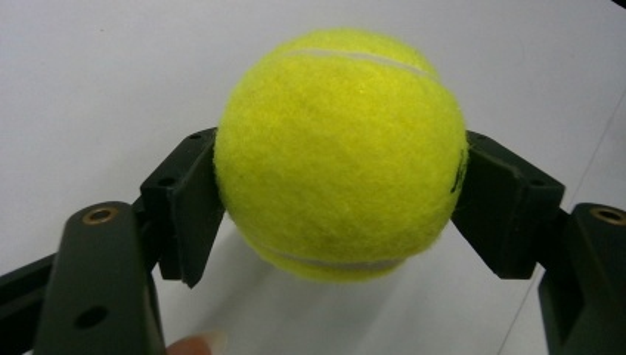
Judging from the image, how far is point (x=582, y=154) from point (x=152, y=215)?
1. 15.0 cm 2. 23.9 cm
2
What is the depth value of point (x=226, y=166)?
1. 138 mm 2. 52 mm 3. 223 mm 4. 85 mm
4
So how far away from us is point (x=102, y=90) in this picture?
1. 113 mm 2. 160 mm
2
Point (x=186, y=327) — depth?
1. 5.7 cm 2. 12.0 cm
2
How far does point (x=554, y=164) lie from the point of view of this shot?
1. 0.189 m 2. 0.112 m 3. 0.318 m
1
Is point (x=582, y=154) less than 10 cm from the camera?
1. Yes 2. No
2
